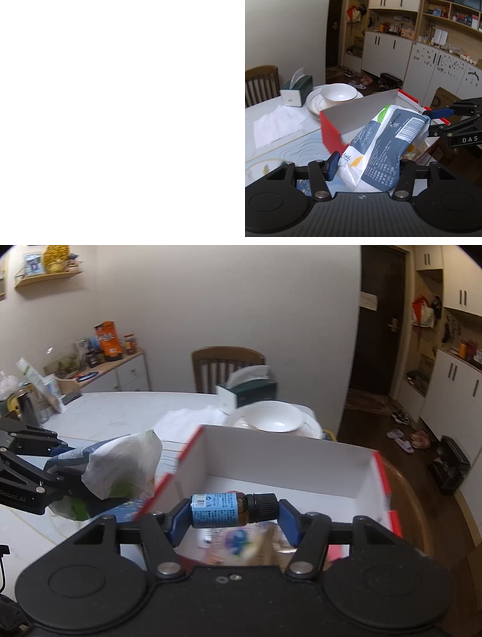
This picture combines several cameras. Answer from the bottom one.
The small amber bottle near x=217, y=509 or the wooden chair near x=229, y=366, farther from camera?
wooden chair

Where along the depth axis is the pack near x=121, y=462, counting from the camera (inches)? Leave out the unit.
5.2

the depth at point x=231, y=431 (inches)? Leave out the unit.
13.6

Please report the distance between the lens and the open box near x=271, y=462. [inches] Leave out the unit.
14.2

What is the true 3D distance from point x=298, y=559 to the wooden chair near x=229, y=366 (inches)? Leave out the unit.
52.2

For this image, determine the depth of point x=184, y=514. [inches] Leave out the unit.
4.9

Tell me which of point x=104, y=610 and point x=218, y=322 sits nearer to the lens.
point x=104, y=610

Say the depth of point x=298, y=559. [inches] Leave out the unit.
2.3

